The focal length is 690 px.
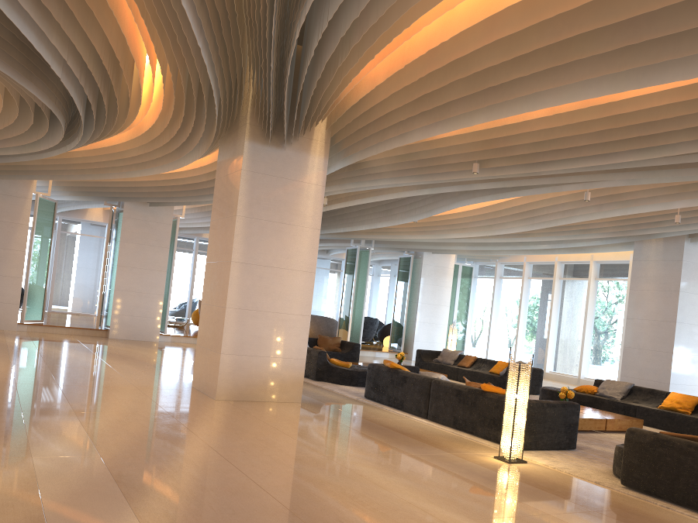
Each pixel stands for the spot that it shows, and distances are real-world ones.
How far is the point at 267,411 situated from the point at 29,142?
661 centimetres

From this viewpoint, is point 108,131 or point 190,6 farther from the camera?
point 108,131

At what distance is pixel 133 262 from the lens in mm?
18089

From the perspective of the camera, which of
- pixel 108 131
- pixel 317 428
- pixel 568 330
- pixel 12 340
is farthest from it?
pixel 568 330

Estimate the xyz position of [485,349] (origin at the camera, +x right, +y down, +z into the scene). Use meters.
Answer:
(4.60, 2.94, 22.81)

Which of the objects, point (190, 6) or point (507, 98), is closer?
point (190, 6)

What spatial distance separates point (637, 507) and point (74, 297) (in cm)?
2254

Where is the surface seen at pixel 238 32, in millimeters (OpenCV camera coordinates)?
(-1116, -2322, 7201)

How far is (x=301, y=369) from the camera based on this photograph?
32.1 ft

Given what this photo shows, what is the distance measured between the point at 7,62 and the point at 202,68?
2.11 m

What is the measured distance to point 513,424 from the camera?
7.00 m

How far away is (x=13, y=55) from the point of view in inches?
298

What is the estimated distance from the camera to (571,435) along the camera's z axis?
797 centimetres

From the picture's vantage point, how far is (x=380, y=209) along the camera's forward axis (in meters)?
16.0

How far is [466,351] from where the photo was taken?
77.5ft

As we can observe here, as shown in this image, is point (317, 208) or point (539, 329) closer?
point (317, 208)

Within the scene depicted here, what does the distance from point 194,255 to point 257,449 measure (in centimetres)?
2062

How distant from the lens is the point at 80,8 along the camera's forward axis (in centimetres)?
655

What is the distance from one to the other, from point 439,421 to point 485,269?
1493 cm

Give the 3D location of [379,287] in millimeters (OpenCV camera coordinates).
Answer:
(1334, 1150, 29807)

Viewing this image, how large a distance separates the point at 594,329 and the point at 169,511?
16.5 meters

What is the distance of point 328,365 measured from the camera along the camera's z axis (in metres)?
12.7

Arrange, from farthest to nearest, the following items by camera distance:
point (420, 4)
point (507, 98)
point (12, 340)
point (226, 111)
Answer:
point (12, 340), point (226, 111), point (507, 98), point (420, 4)
